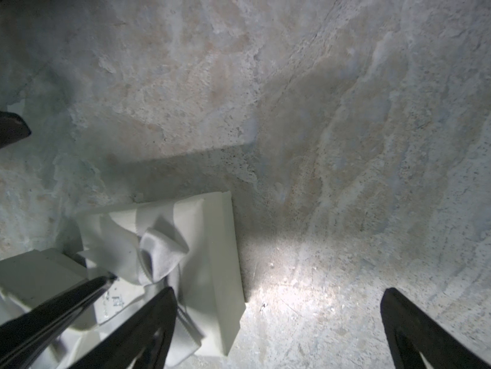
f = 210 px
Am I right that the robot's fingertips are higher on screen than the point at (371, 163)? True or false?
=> False
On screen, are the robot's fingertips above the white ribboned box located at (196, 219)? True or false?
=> False
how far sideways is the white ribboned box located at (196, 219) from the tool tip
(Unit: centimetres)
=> left: 3.8
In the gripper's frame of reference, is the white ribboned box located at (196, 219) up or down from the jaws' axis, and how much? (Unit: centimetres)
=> up: 3.0
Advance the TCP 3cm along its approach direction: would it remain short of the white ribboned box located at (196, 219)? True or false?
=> False
